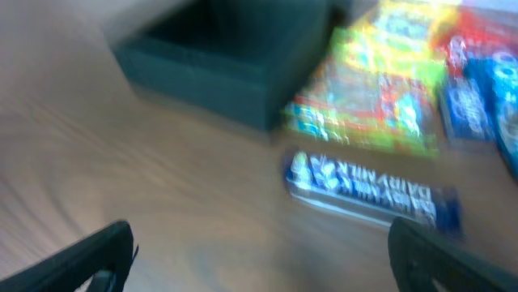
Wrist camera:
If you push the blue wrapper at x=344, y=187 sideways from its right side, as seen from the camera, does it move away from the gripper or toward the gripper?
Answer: Toward the gripper.
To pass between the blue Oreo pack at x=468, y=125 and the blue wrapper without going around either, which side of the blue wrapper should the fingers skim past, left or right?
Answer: Right.
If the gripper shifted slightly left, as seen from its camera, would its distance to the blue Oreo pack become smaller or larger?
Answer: Larger.
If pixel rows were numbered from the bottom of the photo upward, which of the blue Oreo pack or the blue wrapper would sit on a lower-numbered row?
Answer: The blue wrapper.
